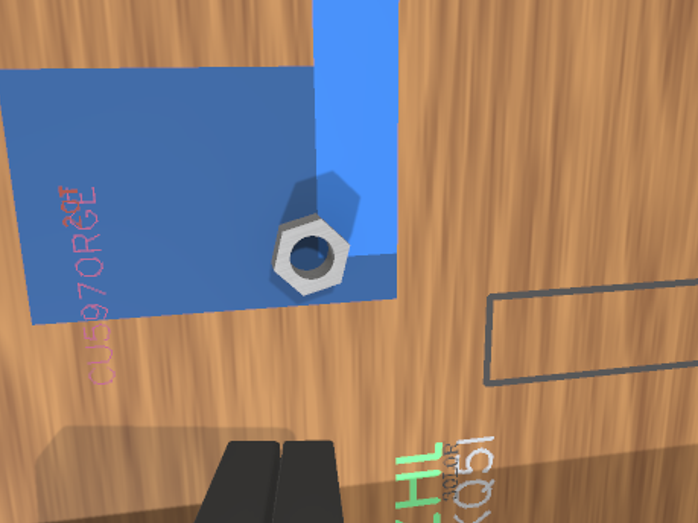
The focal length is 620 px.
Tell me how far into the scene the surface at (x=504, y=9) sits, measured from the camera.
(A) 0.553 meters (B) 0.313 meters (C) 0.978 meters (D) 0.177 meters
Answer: D
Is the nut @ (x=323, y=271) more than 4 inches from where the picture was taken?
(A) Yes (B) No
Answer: A
